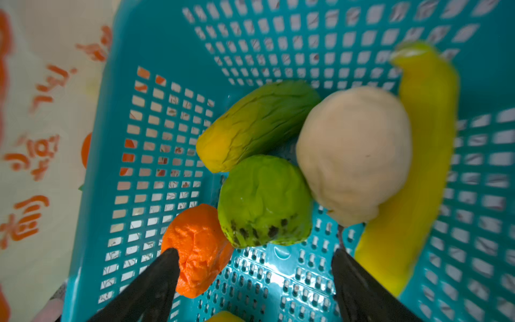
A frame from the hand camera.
**Question:** Which gripper side, right or left, should face away from the banana for a sideways push, as the camera sees it?
**Answer:** left

**Question:** If this image were shown on a transparent display and viewed from its front, is the green bumpy ball to the left or right of the banana?
**Answer:** left

**Question:** With y measured upward from the image's bottom edge, is the y of the green-yellow long fruit seen at [256, 125] greater than the y of the green bumpy ball?
**Answer:** yes

